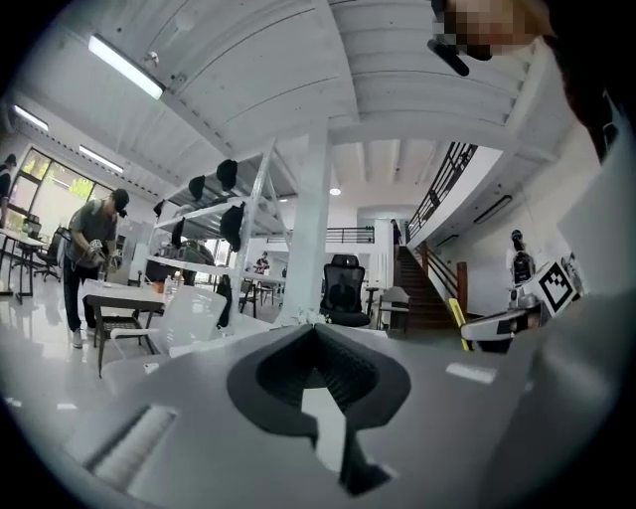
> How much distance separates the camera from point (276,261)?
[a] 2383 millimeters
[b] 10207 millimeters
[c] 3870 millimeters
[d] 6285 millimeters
d
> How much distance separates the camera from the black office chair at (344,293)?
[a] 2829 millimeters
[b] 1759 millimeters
b
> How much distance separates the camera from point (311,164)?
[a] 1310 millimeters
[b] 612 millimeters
a
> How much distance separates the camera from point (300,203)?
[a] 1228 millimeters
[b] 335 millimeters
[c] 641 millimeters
a
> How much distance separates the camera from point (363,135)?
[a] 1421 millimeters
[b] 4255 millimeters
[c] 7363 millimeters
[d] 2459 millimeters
a
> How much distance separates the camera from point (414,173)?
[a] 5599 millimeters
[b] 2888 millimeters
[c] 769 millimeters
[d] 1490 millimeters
a
